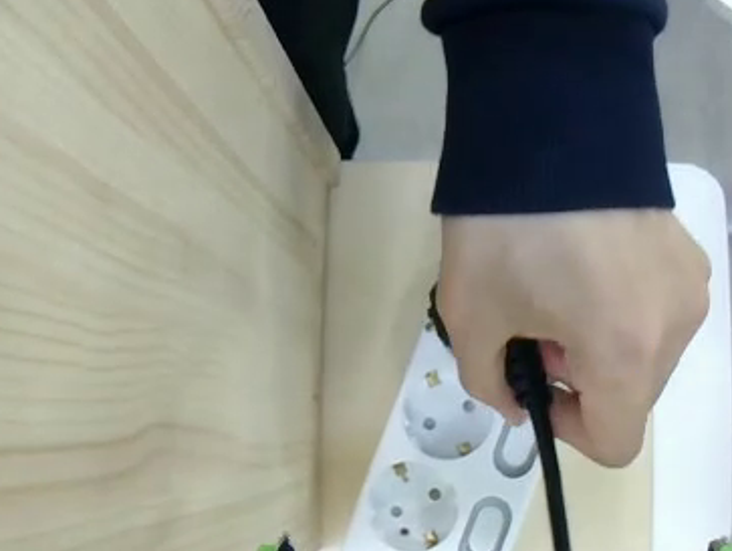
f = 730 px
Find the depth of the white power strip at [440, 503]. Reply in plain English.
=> The camera sees the white power strip at [440, 503] at a depth of 29 centimetres.
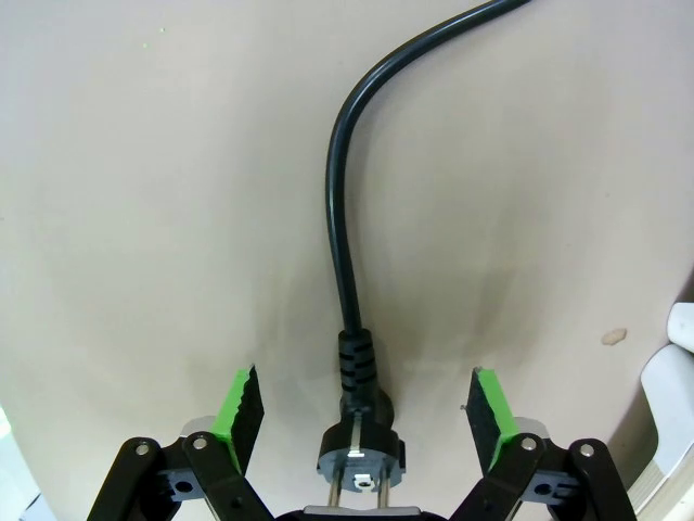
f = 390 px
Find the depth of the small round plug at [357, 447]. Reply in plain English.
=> The camera sees the small round plug at [357, 447] at a depth of 14 centimetres.
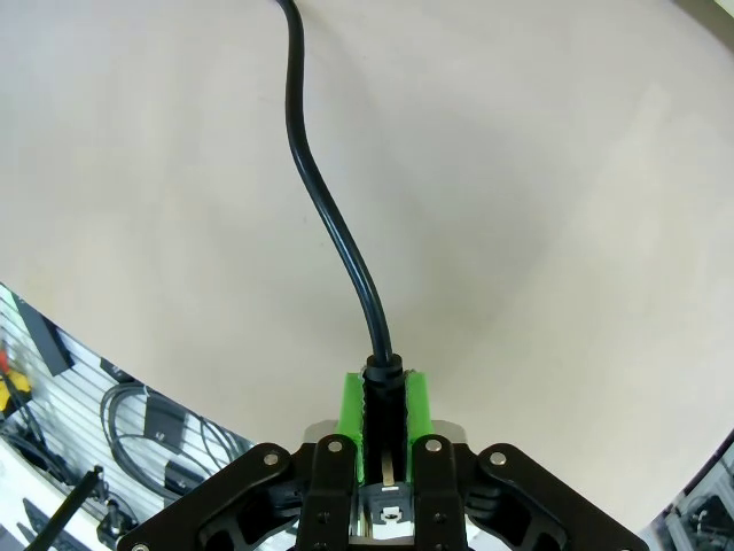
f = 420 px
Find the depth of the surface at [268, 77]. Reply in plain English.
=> The camera sees the surface at [268, 77] at a depth of 21 centimetres.
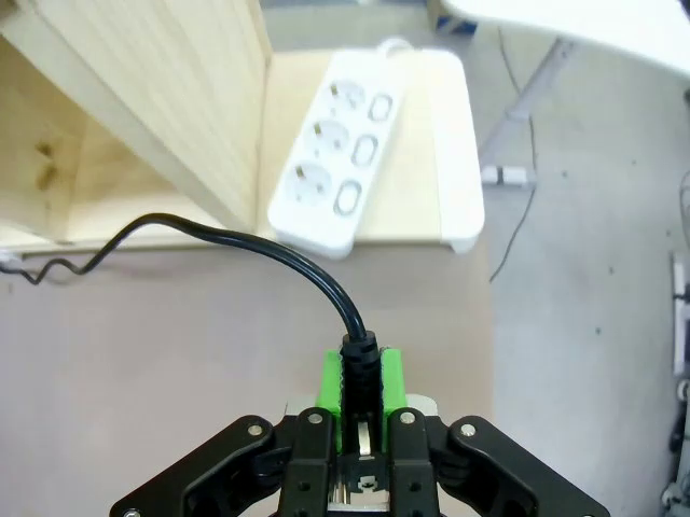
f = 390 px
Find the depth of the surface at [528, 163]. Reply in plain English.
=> The camera sees the surface at [528, 163] at a depth of 132 centimetres.
